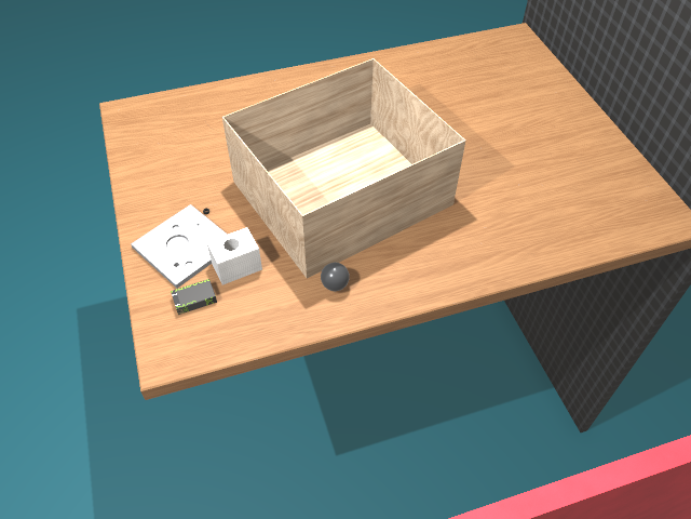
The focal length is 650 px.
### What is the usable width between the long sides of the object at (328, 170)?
242 mm.

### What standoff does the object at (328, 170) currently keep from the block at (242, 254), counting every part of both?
44 mm.

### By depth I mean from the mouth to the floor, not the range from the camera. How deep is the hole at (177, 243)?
5 mm.

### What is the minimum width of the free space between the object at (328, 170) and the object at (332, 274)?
12 mm.

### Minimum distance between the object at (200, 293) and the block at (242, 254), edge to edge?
15 mm.

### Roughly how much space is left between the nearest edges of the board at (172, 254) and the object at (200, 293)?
13 mm.

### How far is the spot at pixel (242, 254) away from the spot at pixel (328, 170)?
264 mm.

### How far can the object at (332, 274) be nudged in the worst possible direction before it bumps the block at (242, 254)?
95 mm.

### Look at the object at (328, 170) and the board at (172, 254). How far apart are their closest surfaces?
59 mm.

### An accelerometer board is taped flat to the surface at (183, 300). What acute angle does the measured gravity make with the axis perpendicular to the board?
1°.

